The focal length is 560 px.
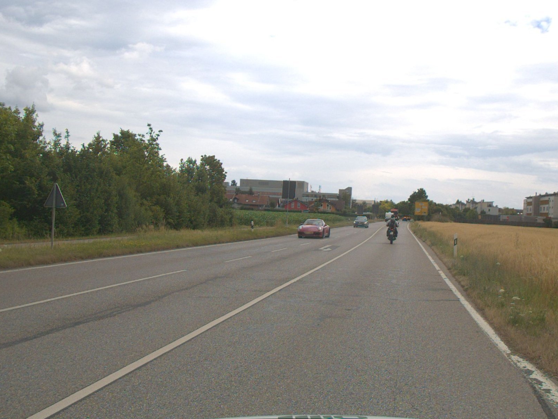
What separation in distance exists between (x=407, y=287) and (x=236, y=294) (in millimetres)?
4054

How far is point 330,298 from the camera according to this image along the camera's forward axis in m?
10.5

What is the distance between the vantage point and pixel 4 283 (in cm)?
1128

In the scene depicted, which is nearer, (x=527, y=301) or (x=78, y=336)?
(x=78, y=336)

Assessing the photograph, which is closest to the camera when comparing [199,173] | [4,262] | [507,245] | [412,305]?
[412,305]

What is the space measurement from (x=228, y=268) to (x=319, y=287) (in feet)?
13.0

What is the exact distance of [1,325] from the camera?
7.40 metres

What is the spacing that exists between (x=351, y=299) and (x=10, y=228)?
20.0 meters

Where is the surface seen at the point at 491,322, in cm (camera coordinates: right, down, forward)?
(318, 161, 835)

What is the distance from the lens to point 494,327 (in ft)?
26.3

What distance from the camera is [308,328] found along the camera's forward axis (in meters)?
7.56

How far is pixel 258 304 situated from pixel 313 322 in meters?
1.70

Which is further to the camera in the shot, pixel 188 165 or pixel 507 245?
pixel 188 165

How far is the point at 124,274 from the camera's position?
1334 centimetres

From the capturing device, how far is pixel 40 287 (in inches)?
432

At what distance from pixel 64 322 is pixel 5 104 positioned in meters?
31.1

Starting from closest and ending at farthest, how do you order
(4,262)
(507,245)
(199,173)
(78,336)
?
(78,336) < (4,262) < (507,245) < (199,173)

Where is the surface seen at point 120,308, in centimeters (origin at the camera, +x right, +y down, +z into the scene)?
(-243, 145, 870)

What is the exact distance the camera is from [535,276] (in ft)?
43.0

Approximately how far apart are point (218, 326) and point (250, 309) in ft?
4.73

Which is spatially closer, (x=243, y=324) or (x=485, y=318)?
(x=243, y=324)

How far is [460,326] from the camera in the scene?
8046 millimetres

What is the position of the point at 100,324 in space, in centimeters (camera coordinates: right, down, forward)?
(-235, 144, 748)
